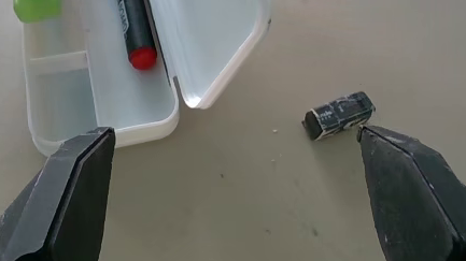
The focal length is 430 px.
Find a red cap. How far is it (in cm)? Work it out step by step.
Position in the image: (142, 58)
Edge pixels: (129, 58), (156, 58)
Size in pixels = 156 - 129 = 27 px
True size ≈ 1.7 cm
Depth = focal length · true size / size in pixels = 430 · 1.7 / 27 = 27.1 cm
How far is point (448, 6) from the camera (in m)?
0.324
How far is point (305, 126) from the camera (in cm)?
26.8
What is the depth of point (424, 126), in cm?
27.0
